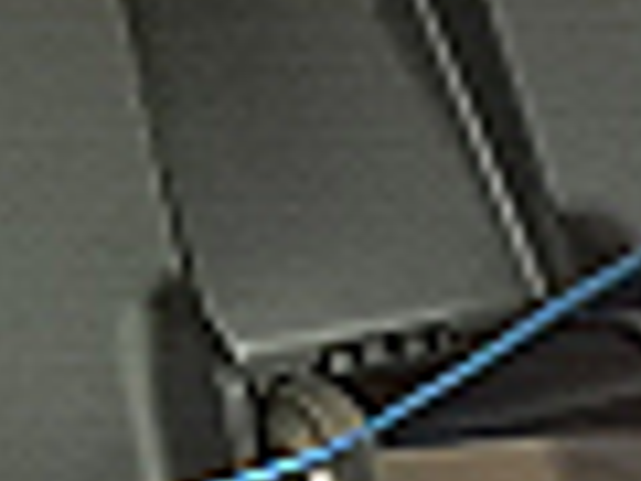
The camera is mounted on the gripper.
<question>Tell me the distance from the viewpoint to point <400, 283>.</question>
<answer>Depth: 49.7 centimetres.</answer>
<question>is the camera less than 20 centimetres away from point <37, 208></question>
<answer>No.</answer>
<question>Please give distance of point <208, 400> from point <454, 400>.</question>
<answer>Around 9.7 centimetres, point to point.</answer>
